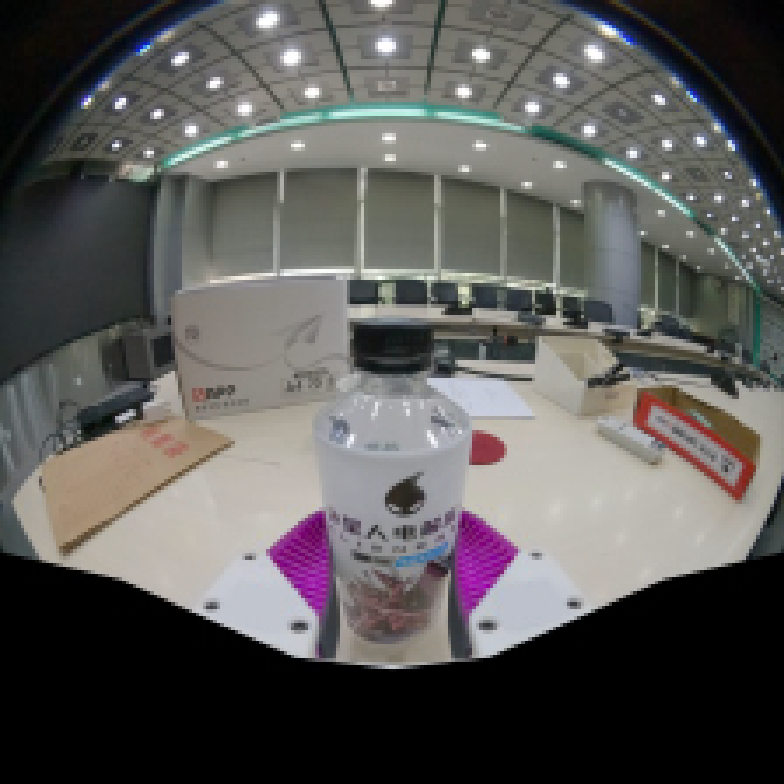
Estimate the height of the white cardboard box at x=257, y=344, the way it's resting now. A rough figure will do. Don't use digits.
two hundred twelve millimetres

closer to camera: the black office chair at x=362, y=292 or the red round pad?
the red round pad

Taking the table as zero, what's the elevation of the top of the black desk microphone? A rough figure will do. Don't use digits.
eighty-eight millimetres

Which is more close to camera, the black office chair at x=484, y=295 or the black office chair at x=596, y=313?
the black office chair at x=596, y=313

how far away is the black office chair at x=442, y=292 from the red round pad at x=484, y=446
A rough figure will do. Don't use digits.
four thousand nine hundred forty-one millimetres

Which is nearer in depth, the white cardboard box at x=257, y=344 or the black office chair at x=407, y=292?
the white cardboard box

